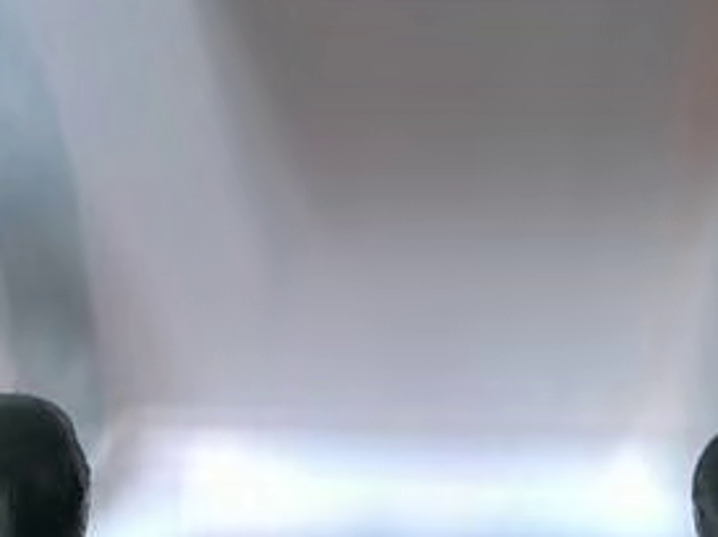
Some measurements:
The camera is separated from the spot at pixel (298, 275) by 31.3 centimeters.
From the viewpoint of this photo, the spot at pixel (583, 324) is 31.5 centimeters away.
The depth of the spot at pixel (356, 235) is 30.9 centimeters.
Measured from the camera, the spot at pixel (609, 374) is 32.1 centimeters away.
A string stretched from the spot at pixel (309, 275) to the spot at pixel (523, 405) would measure 7.8 centimeters.
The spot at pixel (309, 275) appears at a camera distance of 31.3 centimeters.
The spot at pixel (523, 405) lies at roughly 32.8 centimeters from the camera.
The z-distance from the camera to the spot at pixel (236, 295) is 31.4 centimeters.
